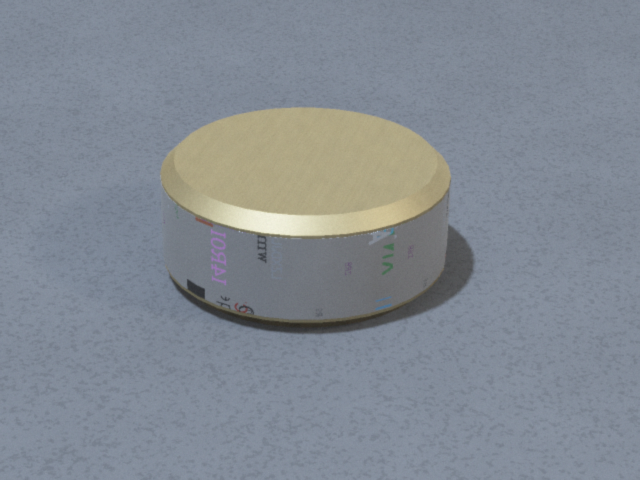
Q1. In this photo, does the surface at (x=307, y=125) lie less than 300 millimeters from the point the shot was taken from? Yes or no?
A1. no

Q2. Which one's further back, the surface at (x=224, y=203) or the surface at (x=509, y=124)?
A2. the surface at (x=509, y=124)

Q3. Which is the more distant of the surface at (x=473, y=392) and the surface at (x=580, y=45)?
A3. the surface at (x=580, y=45)

